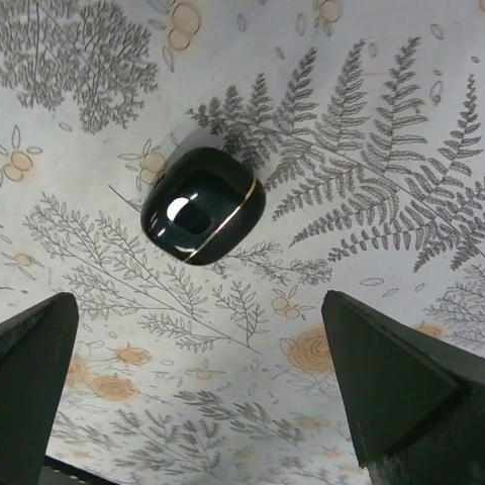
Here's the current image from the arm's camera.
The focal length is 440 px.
### Looking at the picture, would you say the floral cloth seen at 419,116 is left or right of the glossy black charging case seen at 202,211?
right

### Which vertical direction in the frame gets the glossy black charging case seen at 202,211 over to the floral cloth seen at 419,116?
up

### Would the fingertips undershoot the glossy black charging case seen at 202,211 if the gripper advanced 0.02 meters?
yes

### So if the arm pushes the gripper 0.11 meters forward, do the fingertips end up past the floral cloth seen at 419,116 or not?
yes

